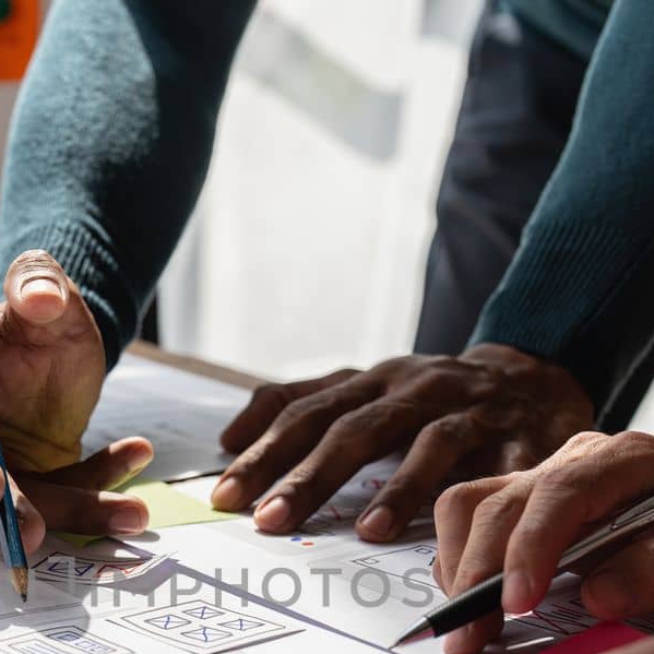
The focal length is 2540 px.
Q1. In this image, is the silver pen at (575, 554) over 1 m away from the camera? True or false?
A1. false

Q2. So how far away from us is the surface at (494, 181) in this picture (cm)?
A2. 125.1

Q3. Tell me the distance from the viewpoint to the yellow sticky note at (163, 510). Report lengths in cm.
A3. 95.3

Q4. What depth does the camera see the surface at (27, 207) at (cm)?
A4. 109.7

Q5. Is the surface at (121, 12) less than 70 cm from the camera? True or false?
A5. false

